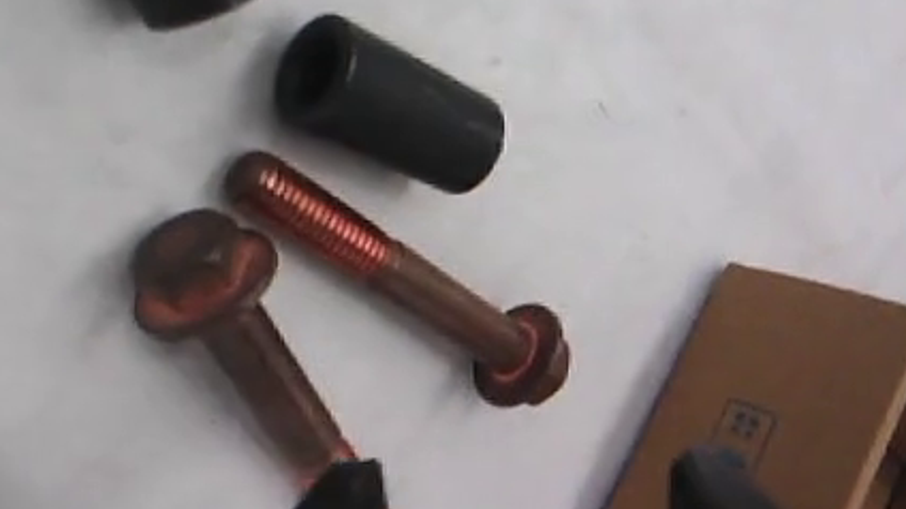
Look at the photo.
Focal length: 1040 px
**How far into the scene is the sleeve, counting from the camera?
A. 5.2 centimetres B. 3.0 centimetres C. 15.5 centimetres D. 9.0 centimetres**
C

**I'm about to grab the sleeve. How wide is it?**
1.7 centimetres

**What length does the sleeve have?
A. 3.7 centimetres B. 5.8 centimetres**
A

